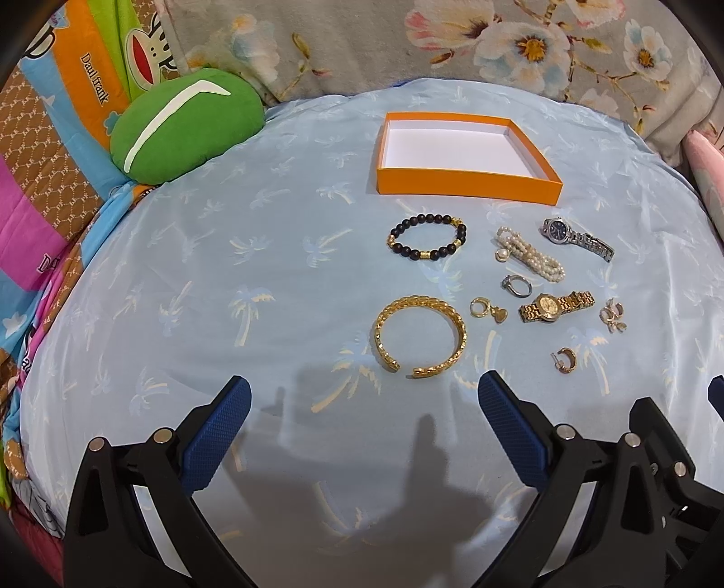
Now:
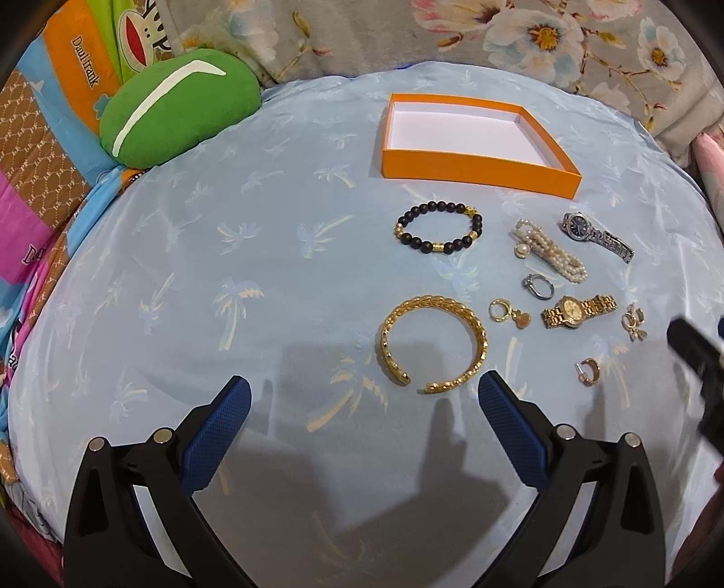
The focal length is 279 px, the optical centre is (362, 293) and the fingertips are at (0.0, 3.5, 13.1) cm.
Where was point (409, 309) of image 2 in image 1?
[399, 308]
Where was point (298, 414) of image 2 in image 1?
[303, 398]
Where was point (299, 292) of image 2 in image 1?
[305, 296]
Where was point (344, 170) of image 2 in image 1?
[344, 188]
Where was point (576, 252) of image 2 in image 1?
[555, 254]
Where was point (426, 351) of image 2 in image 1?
[413, 343]
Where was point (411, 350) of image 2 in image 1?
[400, 342]
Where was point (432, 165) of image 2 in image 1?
[423, 181]
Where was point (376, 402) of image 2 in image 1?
[371, 386]
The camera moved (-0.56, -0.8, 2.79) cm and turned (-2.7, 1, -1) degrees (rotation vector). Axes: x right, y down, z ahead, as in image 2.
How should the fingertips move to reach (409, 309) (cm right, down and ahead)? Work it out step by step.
In image 1: (399, 308)
Lens distortion: small
Without the rotation = (399, 308) rotated by (2.7, -1, 1) degrees = (394, 295)
Parallax in x = 394 - 409 = -15 px
Pixels from centre = 394 - 362 = 32 px
Depth = (focal length * move right - pixels from centre * move ahead) / parallax = (279 * (-0.56) - 32 * 2.79) / (-15) = (-156.24 - 89.28) / (-15) = -245.52 / (-15) = 16.4 cm
Right of the camera = (x - centre x) * depth / focal length = (409 - 362) * 16.4 / 279 = 2.8 cm
Down from the camera = (y - centre y) * depth / focal length = (309 - 293) * 16.4 / 279 = 0.9 cm
Offset = (right, down, depth) - fingertips = (2.8, 0.9, 16.4) - (0.0, 3.5, 13.1) = (2.8, -2.6, 3.3) cm
Between the fingers? no
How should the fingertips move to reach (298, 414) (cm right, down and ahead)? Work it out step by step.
In image 1: (303, 398)
Lens distortion: too large to triangulate
Estimated depth ~ 13.7 cm
Right of the camera ~ -3.4 cm
Down from the camera ~ 6.5 cm
Offset = (right, down, depth) - fingertips = (-3.4, 6.5, 13.7) - (0.0, 3.5, 13.1) = (-3.4, 3.0, 0.6) cm
Between the fingers? no
